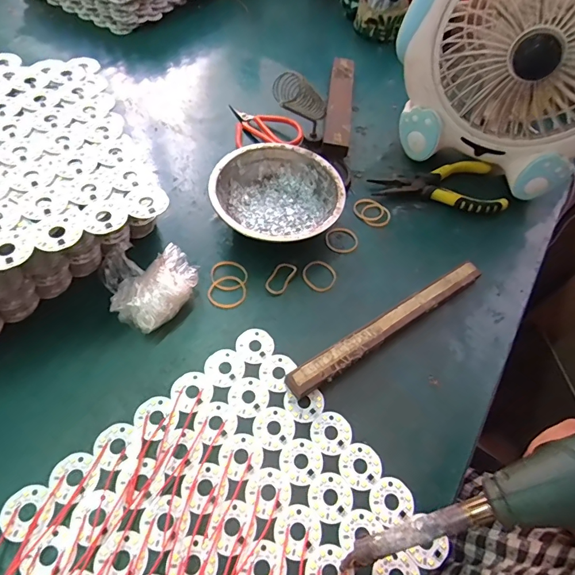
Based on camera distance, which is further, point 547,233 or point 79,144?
point 547,233

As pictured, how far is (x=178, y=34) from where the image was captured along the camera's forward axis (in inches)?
23.95

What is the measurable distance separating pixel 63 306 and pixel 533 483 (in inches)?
14.04

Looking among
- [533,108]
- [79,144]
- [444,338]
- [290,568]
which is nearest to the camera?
[290,568]

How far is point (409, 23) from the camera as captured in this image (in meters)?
0.416

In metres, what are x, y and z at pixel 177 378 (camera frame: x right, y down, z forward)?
(-0.086, 0.071, 0.322)

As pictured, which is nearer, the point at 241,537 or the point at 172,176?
the point at 241,537

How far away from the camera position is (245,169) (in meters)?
0.423

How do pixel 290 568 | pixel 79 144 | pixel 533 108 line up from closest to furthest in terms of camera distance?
1. pixel 290 568
2. pixel 79 144
3. pixel 533 108

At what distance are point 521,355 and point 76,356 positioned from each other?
864 millimetres

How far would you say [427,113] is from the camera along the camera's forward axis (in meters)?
0.439

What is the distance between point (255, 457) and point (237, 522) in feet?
0.134

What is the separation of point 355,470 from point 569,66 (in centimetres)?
38.6

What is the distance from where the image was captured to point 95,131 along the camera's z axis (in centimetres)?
33.5

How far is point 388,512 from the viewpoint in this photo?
280 millimetres

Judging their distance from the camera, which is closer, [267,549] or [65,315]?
[267,549]

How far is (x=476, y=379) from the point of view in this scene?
1.108ft

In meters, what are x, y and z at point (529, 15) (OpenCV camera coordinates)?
(0.211, -0.237, 0.344)

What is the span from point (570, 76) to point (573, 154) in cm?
8.3

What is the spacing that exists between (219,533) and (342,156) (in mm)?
379

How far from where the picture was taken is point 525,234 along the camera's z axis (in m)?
0.431

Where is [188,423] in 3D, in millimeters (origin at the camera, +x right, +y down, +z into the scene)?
(-73, 100, 303)

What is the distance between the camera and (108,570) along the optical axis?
0.825ft
